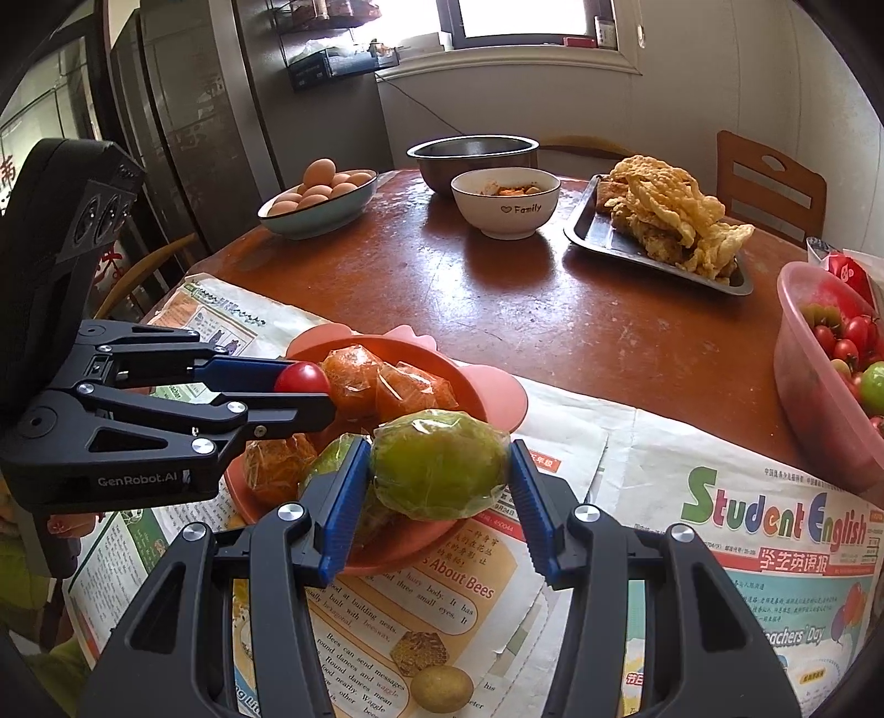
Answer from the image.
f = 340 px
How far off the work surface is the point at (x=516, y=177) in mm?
Its height is 46 mm.
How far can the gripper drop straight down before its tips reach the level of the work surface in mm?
I'd estimate 45 mm.
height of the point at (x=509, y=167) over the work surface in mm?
Its height is 58 mm.
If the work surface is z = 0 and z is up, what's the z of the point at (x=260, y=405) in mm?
It's 73 mm up.
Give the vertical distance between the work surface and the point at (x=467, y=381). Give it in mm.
Its height is 29 mm.
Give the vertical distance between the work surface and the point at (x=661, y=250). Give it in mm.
Its height is 19 mm.
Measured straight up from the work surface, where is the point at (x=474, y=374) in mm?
Its height is 28 mm.
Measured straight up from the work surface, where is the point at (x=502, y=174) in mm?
It's 50 mm up.
